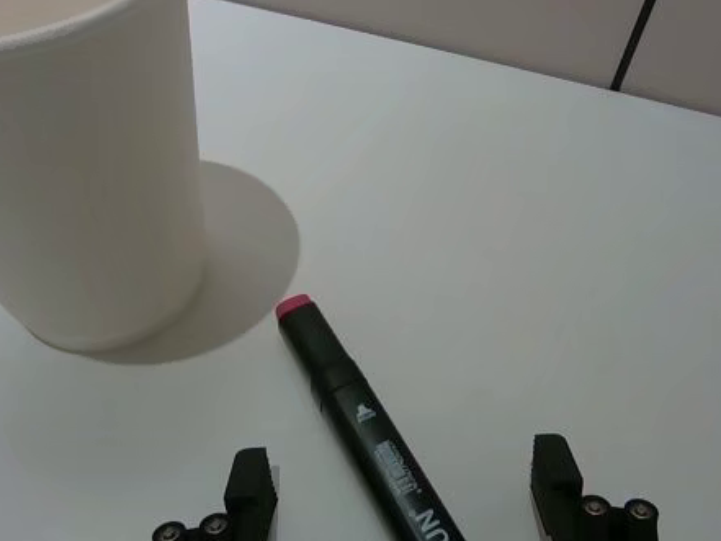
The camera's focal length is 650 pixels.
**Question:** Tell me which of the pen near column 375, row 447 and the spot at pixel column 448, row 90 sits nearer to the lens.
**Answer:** The pen near column 375, row 447

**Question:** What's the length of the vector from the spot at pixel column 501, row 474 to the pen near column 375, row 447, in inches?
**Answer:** Around 1.6 inches

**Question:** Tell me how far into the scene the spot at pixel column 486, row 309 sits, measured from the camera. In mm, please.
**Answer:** Around 222 millimetres

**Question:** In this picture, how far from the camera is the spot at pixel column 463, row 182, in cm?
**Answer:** Around 26.0 centimetres

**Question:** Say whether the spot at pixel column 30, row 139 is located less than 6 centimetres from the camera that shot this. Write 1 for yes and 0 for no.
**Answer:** 0

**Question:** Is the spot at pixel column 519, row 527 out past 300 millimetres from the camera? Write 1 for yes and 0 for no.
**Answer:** 0

